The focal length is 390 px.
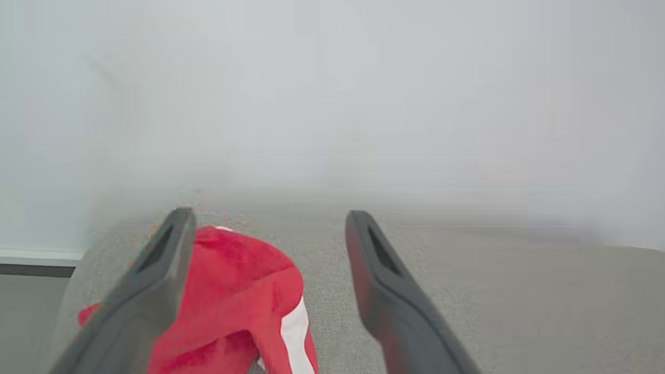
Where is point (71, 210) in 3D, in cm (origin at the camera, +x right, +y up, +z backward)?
(-38.6, -3.4, -51.7)

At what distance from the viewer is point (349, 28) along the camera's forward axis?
1.327ft

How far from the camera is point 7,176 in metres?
0.460

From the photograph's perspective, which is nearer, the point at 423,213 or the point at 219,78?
the point at 219,78

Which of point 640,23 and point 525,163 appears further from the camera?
point 525,163

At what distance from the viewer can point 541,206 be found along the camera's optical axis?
62.0 centimetres

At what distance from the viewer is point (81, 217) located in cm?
52.8

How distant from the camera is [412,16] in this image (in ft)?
1.328

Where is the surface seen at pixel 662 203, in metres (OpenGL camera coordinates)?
(0.497, -0.025, -0.640)

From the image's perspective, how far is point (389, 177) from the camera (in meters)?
0.554

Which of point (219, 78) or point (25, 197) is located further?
point (25, 197)

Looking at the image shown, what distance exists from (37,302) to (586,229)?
0.933 m

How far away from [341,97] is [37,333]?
0.623 meters

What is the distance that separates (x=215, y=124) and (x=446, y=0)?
28.2 cm

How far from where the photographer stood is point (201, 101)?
17.16 inches

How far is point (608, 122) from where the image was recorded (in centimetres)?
52.1

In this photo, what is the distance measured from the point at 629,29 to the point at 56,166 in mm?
687

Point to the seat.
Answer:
[520,323]
